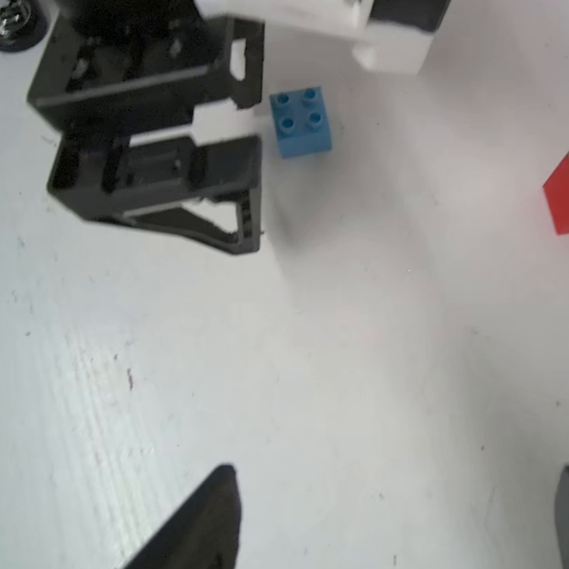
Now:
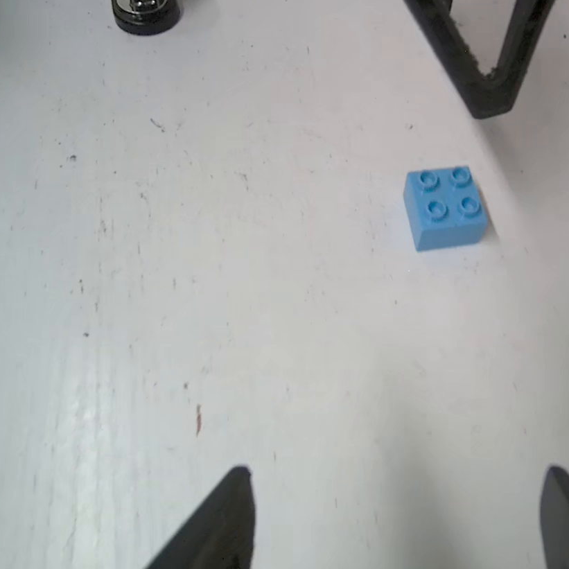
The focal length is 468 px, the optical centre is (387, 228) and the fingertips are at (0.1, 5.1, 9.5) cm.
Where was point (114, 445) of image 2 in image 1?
[69, 409]
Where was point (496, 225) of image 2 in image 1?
[345, 147]
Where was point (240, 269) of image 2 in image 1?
[144, 257]
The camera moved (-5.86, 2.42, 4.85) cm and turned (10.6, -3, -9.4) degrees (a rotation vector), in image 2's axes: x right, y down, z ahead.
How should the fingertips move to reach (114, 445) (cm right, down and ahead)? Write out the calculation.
Match in image 1: (69, 409)
Lens distortion: small, but non-square pixels can throw off triangulation
Depth ≈ 17.1 cm
Right of the camera ≈ -10.0 cm
Down from the camera ≈ 7.4 cm
Offset = (right, down, depth) - fingertips = (-10.0, 7.4, 17.1) - (0.1, 5.1, 9.5) = (-10.1, 2.3, 7.6) cm
Between the fingers? no
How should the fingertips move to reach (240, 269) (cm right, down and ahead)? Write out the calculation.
Match in image 1: (144, 257)
Lens distortion: small
With the camera's turn undone = (144, 257) rotated by (-10.6, 3, 9.4) degrees = (161, 305)
Disparity in x = 161 - 240 = -79 px
Pixels from centre = 161 - 387 = -226 px
Depth = (focal length · move right - pixels from centre · move ahead) / disparity = (468 · (-5.86) - (-226) · 4.85) / (-79) = (-2742.48 - (-1096.1)) / (-79) = -1646.38 / (-79) = 20.8 cm
Right of the camera = (x - centre x) · depth / focal length = (240 - 387) · 20.8 / 468 = -6.5 cm
Down from the camera = (y - centre y) · depth / focal length = (269 - 228) · 20.8 / 468 = 1.8 cm
Offset = (right, down, depth) - fingertips = (-6.5, 1.8, 20.8) - (0.1, 5.1, 9.5) = (-6.6, -3.3, 11.3) cm
Between the fingers? no
